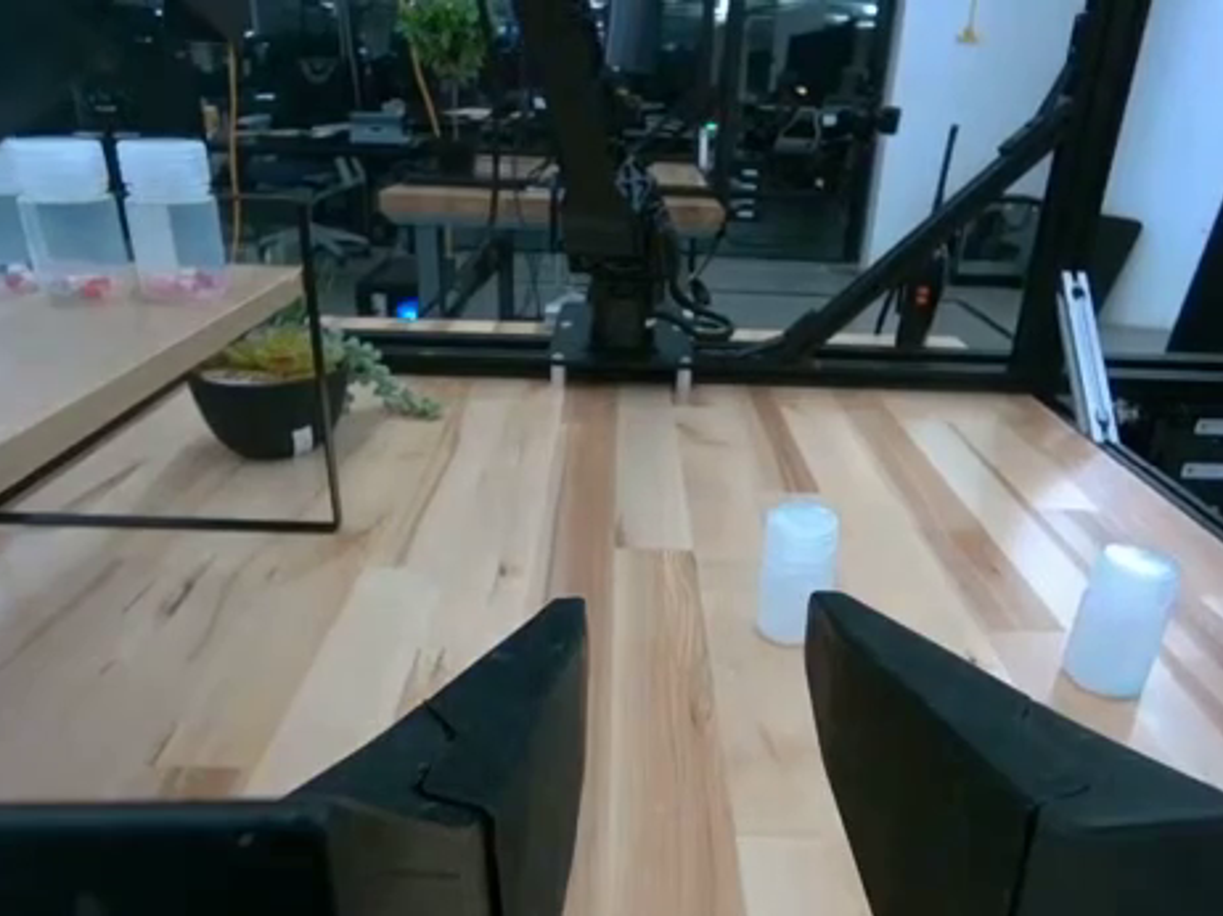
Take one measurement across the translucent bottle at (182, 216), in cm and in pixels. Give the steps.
Physical span ≈ 3.5 cm
Opposite edges: (131, 225), (217, 211)
Apparent span = √((217 − 131)² + (225 − 211)²) = 87 px
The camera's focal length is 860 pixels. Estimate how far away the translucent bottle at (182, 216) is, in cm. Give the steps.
Distance = focal length × physical span / apparent span = 860 × 3.5 / 87 = 34.6 cm
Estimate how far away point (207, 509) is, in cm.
51.0
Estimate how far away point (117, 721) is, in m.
0.340
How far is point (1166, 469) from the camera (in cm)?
78.7
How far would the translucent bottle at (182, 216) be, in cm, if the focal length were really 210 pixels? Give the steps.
Distance = focal length × physical span / apparent span = 210 × 3.5 / 87 = 8.4 cm
